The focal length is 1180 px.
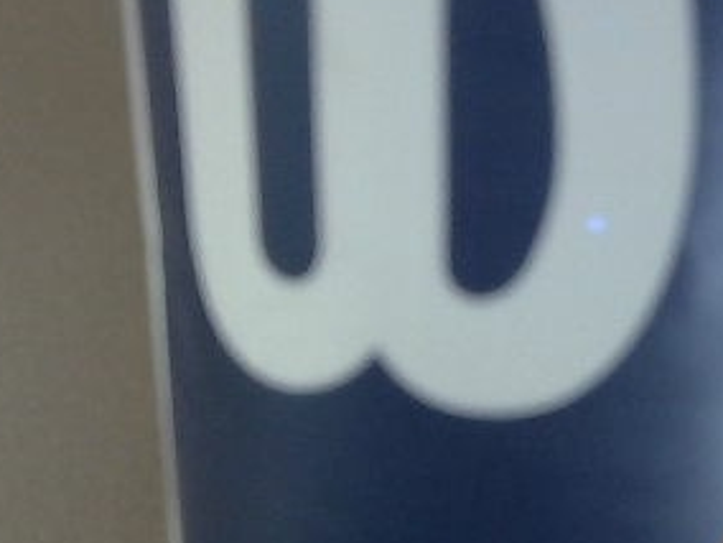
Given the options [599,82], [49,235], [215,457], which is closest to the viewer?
[599,82]

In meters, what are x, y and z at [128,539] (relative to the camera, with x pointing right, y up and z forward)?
(-0.034, -0.040, 0.180)

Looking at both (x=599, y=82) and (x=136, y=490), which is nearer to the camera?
(x=599, y=82)

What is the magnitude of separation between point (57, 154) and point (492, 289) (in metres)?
0.084

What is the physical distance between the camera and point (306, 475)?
11.3 centimetres

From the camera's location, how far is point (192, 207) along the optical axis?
12.8 cm

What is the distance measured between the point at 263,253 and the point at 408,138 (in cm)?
2.0

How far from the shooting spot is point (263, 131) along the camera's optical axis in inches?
4.40

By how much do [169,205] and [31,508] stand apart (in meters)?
0.064

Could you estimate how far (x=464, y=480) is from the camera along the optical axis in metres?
0.107

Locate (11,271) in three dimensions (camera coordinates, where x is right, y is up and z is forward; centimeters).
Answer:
(-4.9, 0.0, 17.1)

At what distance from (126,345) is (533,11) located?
9.4cm

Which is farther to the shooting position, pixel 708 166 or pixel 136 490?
pixel 136 490

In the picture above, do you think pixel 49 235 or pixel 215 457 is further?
pixel 49 235

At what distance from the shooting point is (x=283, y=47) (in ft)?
0.357

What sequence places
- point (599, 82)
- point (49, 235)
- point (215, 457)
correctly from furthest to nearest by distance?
1. point (49, 235)
2. point (215, 457)
3. point (599, 82)

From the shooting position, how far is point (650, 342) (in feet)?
0.345

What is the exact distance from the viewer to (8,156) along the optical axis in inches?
6.58

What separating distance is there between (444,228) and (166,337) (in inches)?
2.30

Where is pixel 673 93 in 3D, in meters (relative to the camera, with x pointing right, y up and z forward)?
(0.027, 0.015, 0.099)

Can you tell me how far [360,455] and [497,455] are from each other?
1.3 cm

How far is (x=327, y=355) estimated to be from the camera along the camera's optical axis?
11.1 cm

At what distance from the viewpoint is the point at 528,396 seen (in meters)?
0.105
